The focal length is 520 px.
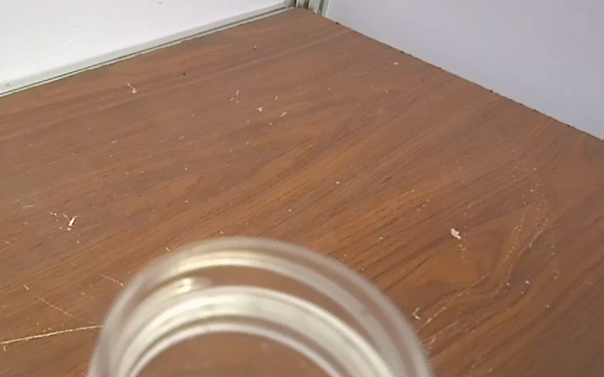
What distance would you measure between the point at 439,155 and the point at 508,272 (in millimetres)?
133

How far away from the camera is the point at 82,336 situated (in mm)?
275

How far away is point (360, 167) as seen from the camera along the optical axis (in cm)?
47.1

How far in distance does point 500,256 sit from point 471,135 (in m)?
0.159

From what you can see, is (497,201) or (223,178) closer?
(223,178)

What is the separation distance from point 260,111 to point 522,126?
0.797ft

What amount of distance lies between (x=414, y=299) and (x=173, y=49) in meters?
0.379

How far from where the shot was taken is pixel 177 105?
1.634 ft

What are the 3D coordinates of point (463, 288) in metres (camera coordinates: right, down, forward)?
(0.099, 0.064, 0.382)

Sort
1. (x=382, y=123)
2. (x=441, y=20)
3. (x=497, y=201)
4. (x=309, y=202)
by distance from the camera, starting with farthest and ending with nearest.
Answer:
(x=441, y=20)
(x=382, y=123)
(x=497, y=201)
(x=309, y=202)

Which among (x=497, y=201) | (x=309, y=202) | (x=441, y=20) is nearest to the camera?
(x=309, y=202)

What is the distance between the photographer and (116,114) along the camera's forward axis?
1.530 feet

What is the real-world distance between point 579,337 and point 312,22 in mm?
465

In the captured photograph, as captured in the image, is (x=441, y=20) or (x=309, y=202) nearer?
(x=309, y=202)

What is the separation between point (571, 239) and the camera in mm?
449

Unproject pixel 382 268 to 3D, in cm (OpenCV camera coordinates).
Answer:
(4.9, 5.3, 37.8)

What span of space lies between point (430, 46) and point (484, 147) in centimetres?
19.9

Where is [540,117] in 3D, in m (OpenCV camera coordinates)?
(0.212, -0.056, 0.600)

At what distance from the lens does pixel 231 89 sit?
54.2 centimetres

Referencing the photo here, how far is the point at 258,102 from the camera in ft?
1.732

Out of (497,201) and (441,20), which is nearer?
(497,201)

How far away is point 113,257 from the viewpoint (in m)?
0.329

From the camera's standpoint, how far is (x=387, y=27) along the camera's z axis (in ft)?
2.351
